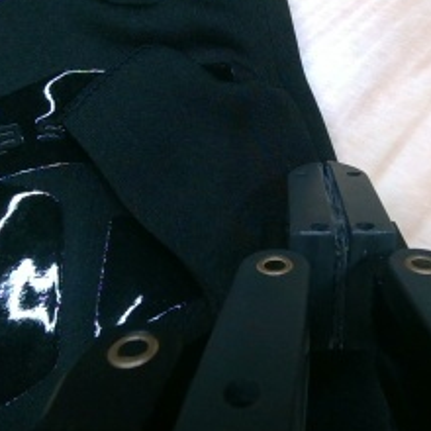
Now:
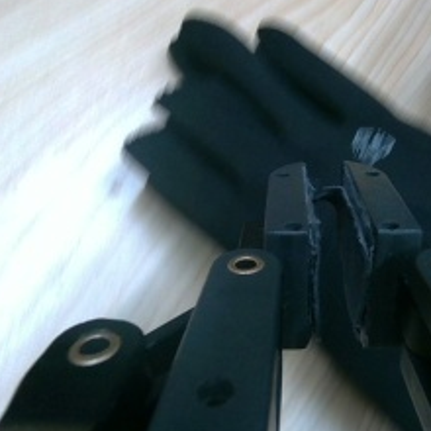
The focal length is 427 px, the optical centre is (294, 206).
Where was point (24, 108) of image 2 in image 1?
[371, 8]
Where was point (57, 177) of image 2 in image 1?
[407, 102]
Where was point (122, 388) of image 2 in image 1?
on the gripper
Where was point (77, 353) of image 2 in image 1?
on the gripper
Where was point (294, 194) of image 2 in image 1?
on the gripper
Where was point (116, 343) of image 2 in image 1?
on the gripper
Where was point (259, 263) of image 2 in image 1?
on the gripper
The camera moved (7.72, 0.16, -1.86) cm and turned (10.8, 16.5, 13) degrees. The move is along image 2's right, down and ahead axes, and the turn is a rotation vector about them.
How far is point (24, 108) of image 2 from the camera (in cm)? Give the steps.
In image 1: (371, 8)
Lens distortion: small
With the camera's turn undone = (371, 8) rotated by (-10.8, -16.5, -13) degrees = (212, 101)
Disparity in x = 212 - 24 = 188 px
Pixels from centre = 212 - 294 = -82 px
Depth = (focal length * move right - pixels from centre * move ahead) / disparity = (427 * 7.72 - (-82) * (-1.86)) / 188 = (3296.44 - 152.52) / 188 = 3143.92 / 188 = 16.7 cm
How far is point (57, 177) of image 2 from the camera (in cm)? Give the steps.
In image 1: (407, 102)
Lens distortion: small
With the camera's turn undone = (407, 102) rotated by (-10.8, -16.5, -13) degrees = (265, 178)
Disparity in x = 265 - 57 = 208 px
Pixels from centre = 265 - 294 = -29 px
Depth = (focal length * move right - pixels from centre * move ahead) / disparity = (427 * 7.72 - (-29) * (-1.86)) / 208 = (3296.44 - 53.94) / 208 = 3242.5 / 208 = 15.6 cm
